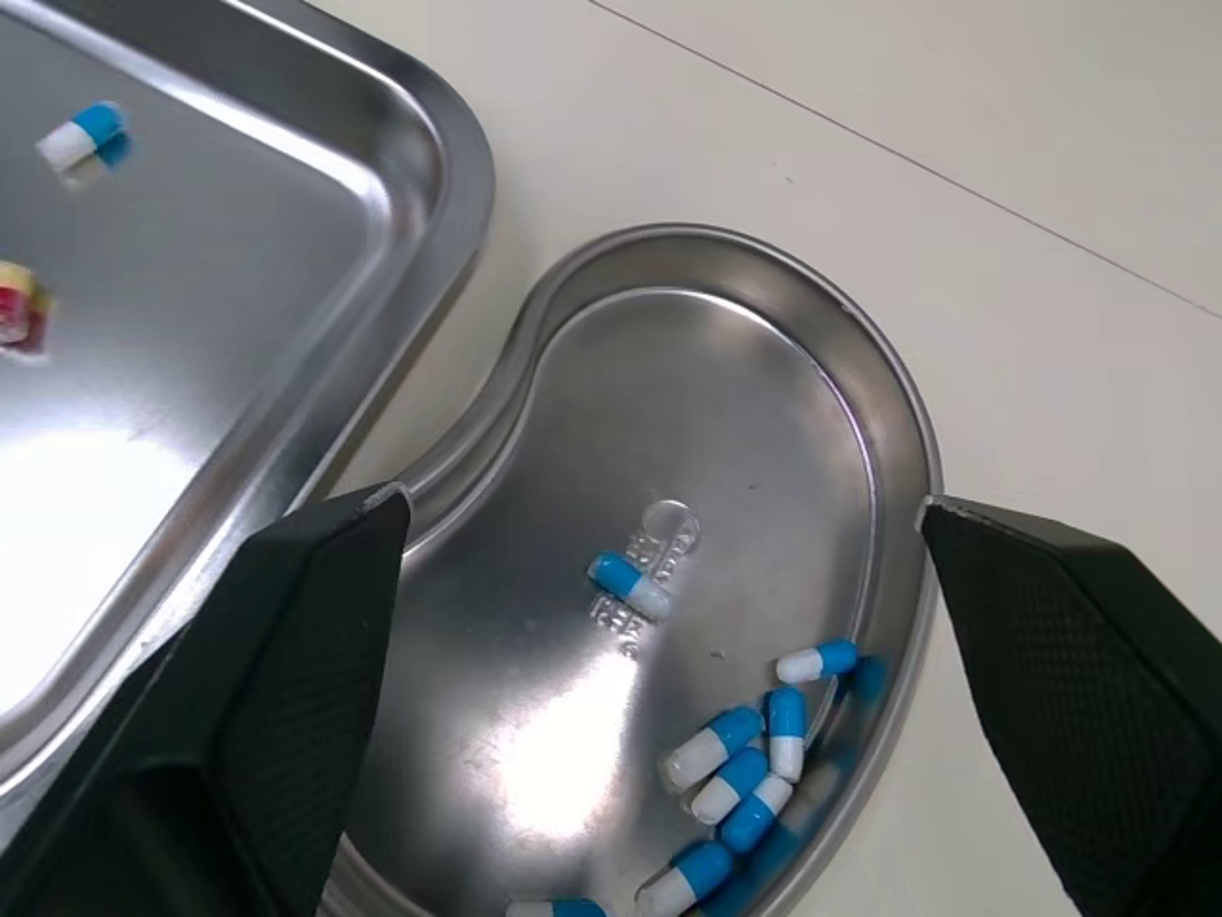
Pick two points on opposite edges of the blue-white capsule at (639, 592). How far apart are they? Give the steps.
True size: about 2.1 cm
Opposite edges: (596, 560), (668, 614)
Size in the image = sqrt((668 - 596)^2 + (614 - 560)^2) = 90 px
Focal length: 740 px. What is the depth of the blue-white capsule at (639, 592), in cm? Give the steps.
Distance from the camera = focal length * true size / size in the image = 740 * 2.1 / 90 = 17.3 cm
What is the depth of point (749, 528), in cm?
18.6
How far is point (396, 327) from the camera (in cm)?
16.2
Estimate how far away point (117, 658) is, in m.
0.134
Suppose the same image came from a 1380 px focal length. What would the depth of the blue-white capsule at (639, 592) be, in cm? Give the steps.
Distance from the camera = focal length * true size / size in the image = 1380 * 2.1 / 90 = 32.2 cm
